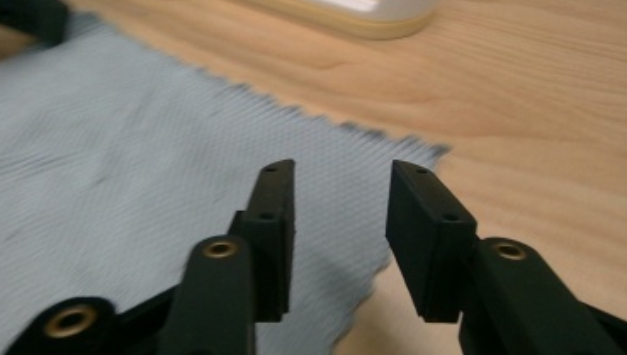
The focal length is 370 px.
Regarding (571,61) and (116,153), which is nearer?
(116,153)

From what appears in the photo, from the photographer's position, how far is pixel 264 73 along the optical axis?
0.632 ft

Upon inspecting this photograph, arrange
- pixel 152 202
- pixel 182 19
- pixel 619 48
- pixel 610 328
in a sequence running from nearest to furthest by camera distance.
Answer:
pixel 610 328 → pixel 152 202 → pixel 619 48 → pixel 182 19

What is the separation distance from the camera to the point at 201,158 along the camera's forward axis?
0.16m

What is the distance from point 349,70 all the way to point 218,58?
0.07 metres

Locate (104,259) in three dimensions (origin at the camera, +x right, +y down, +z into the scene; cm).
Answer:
(-7.8, 3.0, 13.6)

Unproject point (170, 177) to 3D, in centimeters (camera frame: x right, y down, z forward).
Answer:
(-6.0, 0.0, 15.6)

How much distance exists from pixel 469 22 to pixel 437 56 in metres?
0.04

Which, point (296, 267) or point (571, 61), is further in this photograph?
point (571, 61)

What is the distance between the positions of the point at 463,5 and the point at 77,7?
0.25 metres

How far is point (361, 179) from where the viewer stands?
15.1cm

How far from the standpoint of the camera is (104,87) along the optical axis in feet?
0.63

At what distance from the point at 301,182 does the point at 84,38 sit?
17.1 centimetres

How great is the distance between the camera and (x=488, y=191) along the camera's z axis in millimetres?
145

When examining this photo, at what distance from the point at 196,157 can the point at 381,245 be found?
0.09 metres

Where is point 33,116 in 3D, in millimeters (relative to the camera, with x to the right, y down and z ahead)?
(-139, -30, 182)

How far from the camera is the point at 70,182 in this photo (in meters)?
0.16

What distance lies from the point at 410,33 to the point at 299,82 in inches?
2.81

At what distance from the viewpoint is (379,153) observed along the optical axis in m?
0.16

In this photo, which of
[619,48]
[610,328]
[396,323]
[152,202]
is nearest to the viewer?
[610,328]

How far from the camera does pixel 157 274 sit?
0.13 metres

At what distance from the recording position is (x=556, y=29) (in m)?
0.20

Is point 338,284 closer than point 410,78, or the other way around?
point 338,284
